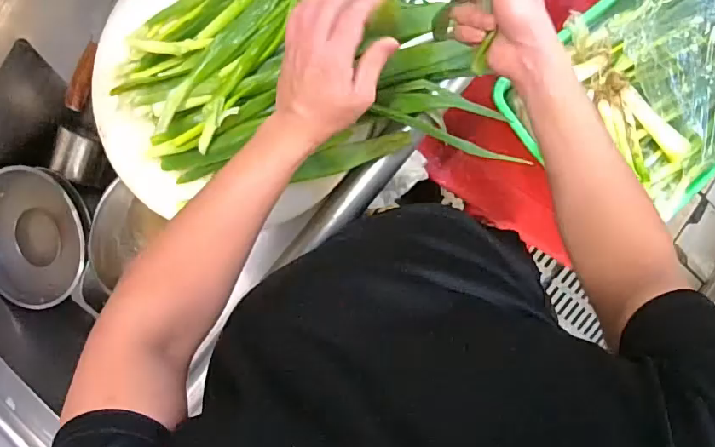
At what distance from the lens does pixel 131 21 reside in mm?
570

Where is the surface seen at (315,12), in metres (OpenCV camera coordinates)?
(-0.038, -0.185, 0.437)

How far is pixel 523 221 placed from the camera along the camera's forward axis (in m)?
0.926

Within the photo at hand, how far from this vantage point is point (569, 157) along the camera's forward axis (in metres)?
0.431

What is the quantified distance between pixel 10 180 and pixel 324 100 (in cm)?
82.0

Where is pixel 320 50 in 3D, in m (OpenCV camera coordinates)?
(-0.032, -0.149, 0.437)

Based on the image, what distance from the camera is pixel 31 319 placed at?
0.935m

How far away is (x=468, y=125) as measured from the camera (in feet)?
3.179

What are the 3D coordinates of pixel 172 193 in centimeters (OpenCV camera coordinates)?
(-22.0, -3.1, 60.1)

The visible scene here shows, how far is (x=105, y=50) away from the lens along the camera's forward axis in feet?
1.890

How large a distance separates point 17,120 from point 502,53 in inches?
35.96

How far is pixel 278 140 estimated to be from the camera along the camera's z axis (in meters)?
0.449

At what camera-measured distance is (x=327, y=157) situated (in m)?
0.588

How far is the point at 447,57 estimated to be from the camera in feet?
1.869
